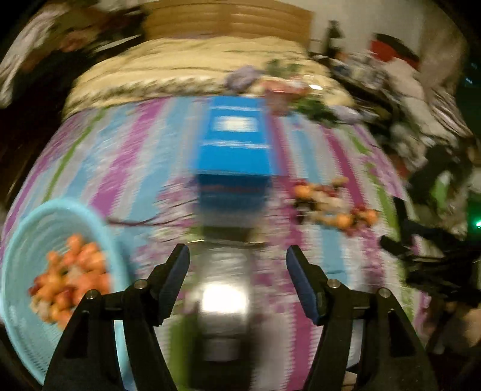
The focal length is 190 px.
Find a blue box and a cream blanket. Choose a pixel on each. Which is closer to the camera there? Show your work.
Blue box: pixel (234, 144), depth ≈ 18.7 cm
Cream blanket: pixel (180, 69), depth ≈ 63.2 cm
Depths: 18.7 < 63.2
Closer: blue box
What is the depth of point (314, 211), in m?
0.362
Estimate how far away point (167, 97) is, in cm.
59.2
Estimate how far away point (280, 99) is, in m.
0.531
